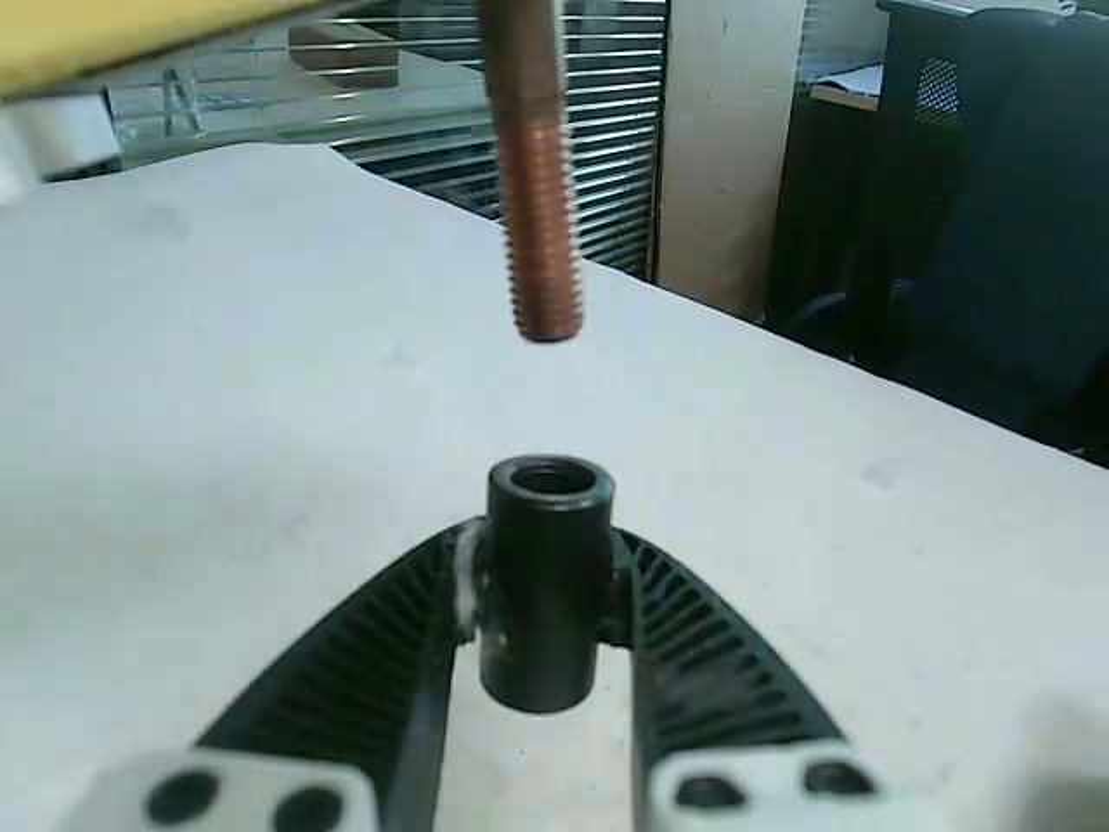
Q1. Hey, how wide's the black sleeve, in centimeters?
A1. 2.3 cm.

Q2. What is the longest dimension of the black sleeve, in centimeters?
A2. 4.3 cm.

